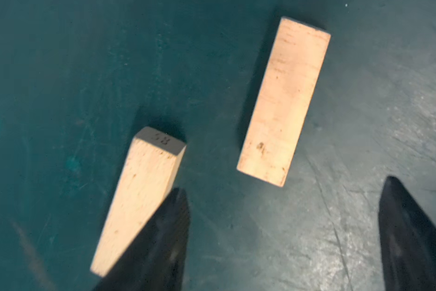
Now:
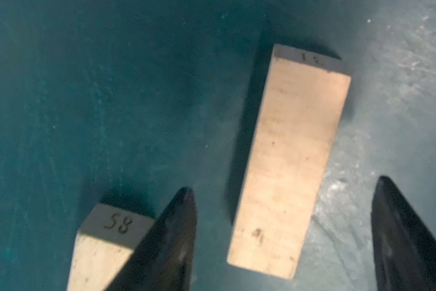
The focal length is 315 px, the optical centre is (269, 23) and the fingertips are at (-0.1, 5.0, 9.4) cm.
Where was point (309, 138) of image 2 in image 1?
[301, 75]
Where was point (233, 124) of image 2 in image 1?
[249, 72]
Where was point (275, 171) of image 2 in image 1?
[277, 98]
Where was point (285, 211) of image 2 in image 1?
[281, 130]
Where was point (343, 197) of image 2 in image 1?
[324, 137]
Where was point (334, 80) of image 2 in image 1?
[320, 35]
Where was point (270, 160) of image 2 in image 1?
[274, 90]
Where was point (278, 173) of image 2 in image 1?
[278, 99]
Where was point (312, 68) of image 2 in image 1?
[306, 27]
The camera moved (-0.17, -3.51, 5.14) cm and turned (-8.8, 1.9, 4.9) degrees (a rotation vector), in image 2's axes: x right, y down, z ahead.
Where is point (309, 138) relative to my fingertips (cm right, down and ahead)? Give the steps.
In image 1: (301, 75)
Lens distortion: small
Without the rotation = (301, 75) rotated by (8.8, -1.9, -4.9) degrees = (292, 24)
Shift in y = 24 - 138 = -114 px
Pixels from centre = 24 - 23 = 1 px
Depth = (focal length · move down - pixels from centre · move ahead) / shift = (315 · (-3.51) - 1 · 5.14) / (-114) = (-1105.65 - 5.14) / (-114) = -1110.79 / (-114) = 9.7 cm
Right of the camera ≈ 1.2 cm
Down from the camera ≈ 3.4 cm
Offset = (right, down, depth) - fingertips = (1.2, 3.4, 9.7) - (-0.1, 5.0, 9.4) = (1.3, -1.6, 0.3) cm
If I closed now, would that point be between the fingertips? maybe
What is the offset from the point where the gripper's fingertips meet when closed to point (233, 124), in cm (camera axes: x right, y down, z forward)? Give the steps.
In image 1: (249, 72)
Lens distortion: small
Without the rotation = (249, 72) rotated by (8.8, -1.9, -4.9) degrees = (241, 25)
Shift in y = 25 - 124 = -99 px
Pixels from centre = 25 - 23 = 2 px
Depth = (focal length · move down - pixels from centre · move ahead) / shift = (315 · (-3.51) - 2 · 5.14) / (-99) = (-1105.65 - 10.28) / (-99) = -1115.93 / (-99) = 11.3 cm
Right of the camera ≈ -1.3 cm
Down from the camera ≈ 3.4 cm
Offset = (right, down, depth) - fingertips = (-1.3, 3.4, 11.3) - (-0.1, 5.0, 9.4) = (-1.2, -1.6, 1.9) cm
If I closed now, would that point be between the fingertips? no
